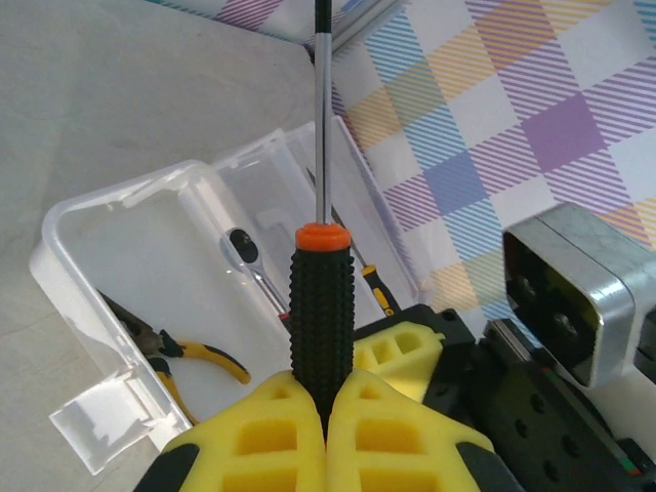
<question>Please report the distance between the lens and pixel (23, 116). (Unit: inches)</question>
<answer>12.6 inches</answer>
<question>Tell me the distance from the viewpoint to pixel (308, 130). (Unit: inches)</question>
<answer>15.6 inches</answer>
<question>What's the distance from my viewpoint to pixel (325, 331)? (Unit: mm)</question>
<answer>83 millimeters</answer>
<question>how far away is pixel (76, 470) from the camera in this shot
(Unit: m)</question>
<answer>0.270 meters</answer>
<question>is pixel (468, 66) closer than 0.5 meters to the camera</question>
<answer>No</answer>
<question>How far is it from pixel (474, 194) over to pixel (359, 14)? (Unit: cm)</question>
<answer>36.9 centimeters</answer>
